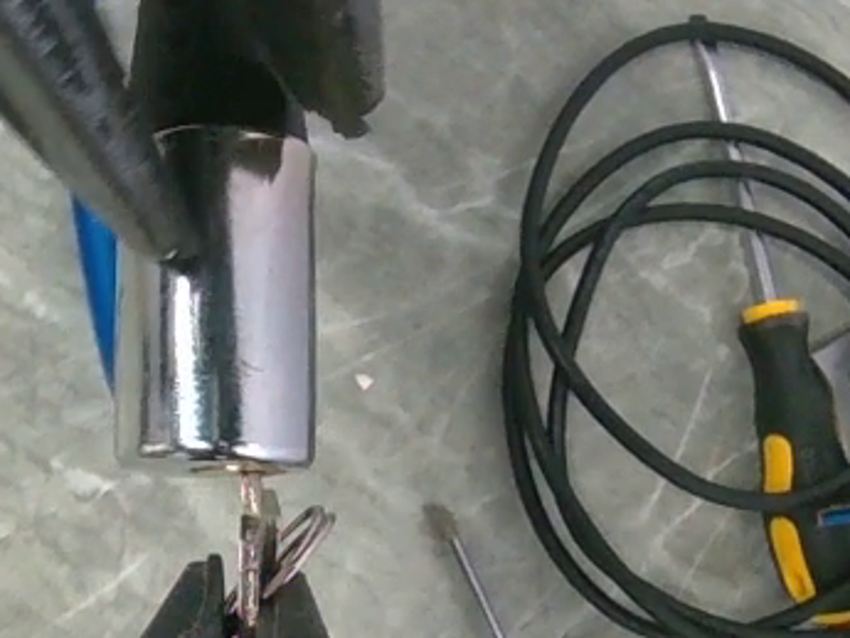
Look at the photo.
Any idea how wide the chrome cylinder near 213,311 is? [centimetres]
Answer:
2.3
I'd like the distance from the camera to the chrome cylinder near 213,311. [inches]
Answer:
4.8
